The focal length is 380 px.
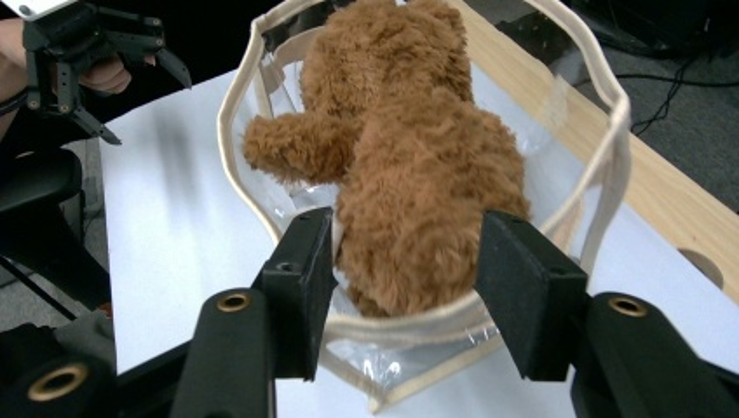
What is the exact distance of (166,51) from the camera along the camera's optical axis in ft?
1.334

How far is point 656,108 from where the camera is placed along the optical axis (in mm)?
1329

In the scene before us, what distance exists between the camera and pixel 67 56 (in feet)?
1.176

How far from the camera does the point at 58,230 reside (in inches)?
20.03

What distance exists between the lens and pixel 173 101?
55.0cm

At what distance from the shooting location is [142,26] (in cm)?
39.1

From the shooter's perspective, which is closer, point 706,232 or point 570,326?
point 570,326

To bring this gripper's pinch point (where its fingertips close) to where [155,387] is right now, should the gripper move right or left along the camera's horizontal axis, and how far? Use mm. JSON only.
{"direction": "left", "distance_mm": 45}

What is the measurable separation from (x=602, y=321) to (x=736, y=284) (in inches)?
15.83

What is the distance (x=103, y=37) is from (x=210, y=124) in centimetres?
15.7

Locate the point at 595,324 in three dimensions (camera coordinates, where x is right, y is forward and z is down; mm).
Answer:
(39, 64, 20)

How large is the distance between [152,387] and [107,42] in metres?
0.439

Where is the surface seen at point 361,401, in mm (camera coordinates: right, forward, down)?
(-6, 305, 156)

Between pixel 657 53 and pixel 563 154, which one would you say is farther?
pixel 657 53

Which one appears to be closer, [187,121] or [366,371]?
[366,371]

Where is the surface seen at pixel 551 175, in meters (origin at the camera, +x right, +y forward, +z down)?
(0.192, 0.396, -0.035)

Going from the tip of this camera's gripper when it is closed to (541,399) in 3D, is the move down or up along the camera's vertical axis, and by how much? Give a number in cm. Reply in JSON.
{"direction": "down", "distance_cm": 13.9}

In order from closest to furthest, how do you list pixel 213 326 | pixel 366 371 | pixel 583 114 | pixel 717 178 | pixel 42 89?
pixel 213 326
pixel 366 371
pixel 42 89
pixel 583 114
pixel 717 178

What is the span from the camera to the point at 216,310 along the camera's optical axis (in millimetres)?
65

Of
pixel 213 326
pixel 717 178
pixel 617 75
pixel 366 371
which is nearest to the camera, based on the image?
pixel 213 326

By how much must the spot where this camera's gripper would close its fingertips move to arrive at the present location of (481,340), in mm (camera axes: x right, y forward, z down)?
(85, 201, 103)

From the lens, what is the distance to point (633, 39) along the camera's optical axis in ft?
4.921

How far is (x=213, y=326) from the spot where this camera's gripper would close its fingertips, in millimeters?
63

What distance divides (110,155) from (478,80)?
1.636ft

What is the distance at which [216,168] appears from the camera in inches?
18.48

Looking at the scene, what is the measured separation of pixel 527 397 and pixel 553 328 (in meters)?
0.263
